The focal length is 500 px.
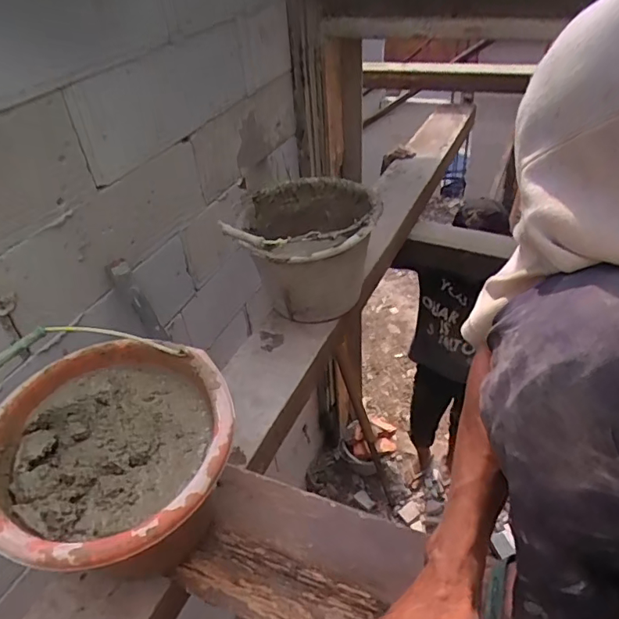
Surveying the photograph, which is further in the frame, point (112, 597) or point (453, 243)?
point (453, 243)

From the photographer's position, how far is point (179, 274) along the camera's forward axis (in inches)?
49.72

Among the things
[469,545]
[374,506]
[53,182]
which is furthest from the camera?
[374,506]

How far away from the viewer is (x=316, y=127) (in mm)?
2046

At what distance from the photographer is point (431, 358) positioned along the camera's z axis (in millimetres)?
2040

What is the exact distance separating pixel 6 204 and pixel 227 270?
2.113ft

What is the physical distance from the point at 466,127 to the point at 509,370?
1863 mm

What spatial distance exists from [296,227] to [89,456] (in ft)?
2.096

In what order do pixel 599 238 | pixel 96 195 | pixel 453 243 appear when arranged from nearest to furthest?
pixel 599 238 → pixel 96 195 → pixel 453 243

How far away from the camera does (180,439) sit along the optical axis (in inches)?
22.37

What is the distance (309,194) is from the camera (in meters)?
1.045

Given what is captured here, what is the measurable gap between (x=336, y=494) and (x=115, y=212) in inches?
74.88

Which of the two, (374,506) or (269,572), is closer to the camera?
(269,572)

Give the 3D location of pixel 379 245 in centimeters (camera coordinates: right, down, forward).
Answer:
(16.6, -15.1, 118.8)

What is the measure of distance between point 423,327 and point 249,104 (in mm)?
1090

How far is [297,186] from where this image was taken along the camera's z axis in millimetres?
1024

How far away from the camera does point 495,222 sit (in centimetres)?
153.0

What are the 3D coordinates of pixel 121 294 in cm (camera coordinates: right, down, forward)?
(-38.7, -3.1, 102.9)

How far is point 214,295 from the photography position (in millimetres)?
1413

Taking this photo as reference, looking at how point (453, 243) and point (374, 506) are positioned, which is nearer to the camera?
point (453, 243)

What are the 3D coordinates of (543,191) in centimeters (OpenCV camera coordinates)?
(11.9, -6.0, 25.4)

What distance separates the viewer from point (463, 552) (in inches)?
14.87

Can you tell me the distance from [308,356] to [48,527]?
52.1 centimetres
